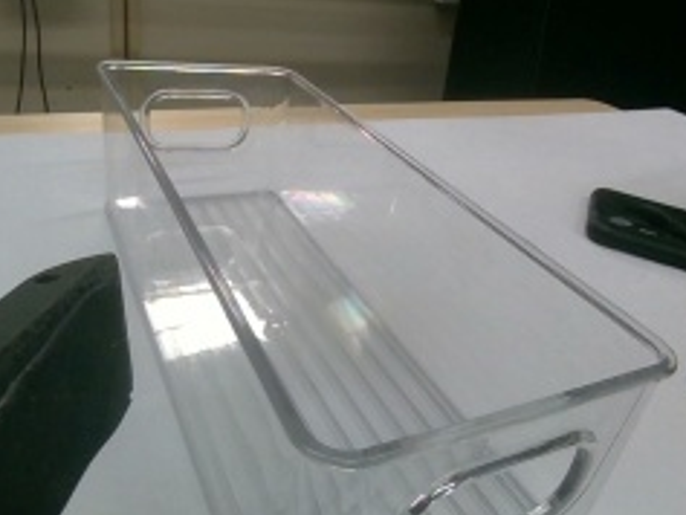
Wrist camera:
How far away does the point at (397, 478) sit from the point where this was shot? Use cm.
11.6
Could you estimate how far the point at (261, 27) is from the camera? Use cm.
162.4
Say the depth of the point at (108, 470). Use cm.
19.6
